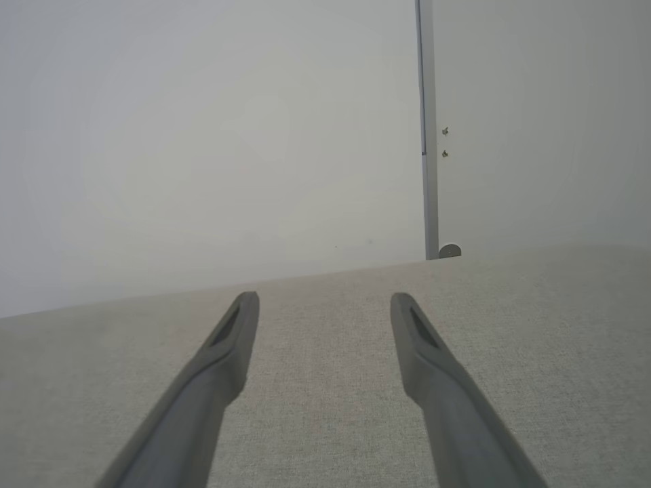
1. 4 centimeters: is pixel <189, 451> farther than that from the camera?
Yes
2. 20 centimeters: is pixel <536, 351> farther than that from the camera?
Yes
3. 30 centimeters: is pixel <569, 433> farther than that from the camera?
No
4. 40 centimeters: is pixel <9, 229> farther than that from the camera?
Yes
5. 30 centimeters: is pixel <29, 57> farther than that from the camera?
Yes
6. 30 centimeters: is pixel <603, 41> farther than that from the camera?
Yes
